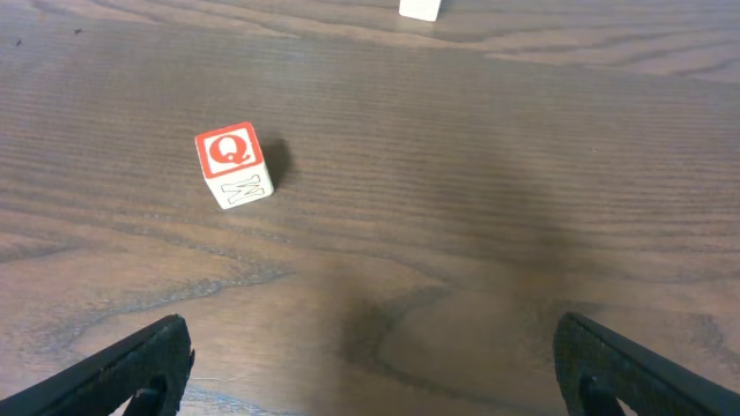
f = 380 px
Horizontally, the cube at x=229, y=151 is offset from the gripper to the left.
